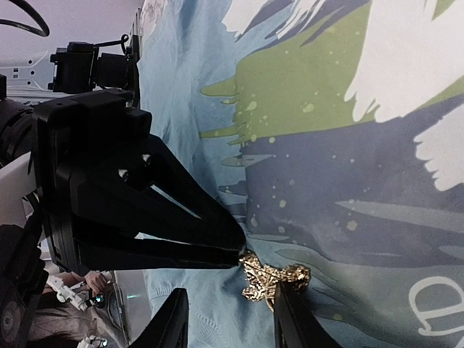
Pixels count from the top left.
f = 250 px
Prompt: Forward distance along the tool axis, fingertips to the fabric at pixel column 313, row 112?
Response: 25 millimetres

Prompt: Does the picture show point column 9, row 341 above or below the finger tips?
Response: below

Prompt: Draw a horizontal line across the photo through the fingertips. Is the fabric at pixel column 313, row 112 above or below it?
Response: above

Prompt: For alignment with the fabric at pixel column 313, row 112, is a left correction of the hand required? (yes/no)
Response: no

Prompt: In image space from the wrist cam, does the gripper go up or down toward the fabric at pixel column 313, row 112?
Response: up

